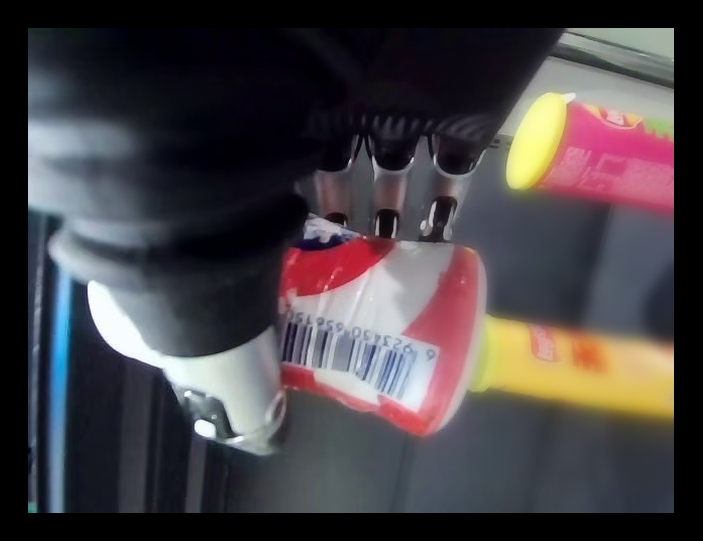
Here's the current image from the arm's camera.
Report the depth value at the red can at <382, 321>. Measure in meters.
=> Its depth is about 0.092 meters.
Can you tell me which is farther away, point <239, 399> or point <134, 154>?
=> My answer is point <239, 399>.
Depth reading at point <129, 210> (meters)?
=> Maybe 0.045 meters.
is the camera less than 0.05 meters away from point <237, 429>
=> No.
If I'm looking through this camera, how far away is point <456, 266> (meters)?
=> The camera is 0.094 meters from point <456, 266>.
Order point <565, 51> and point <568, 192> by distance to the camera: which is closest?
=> I'd say point <568, 192>.
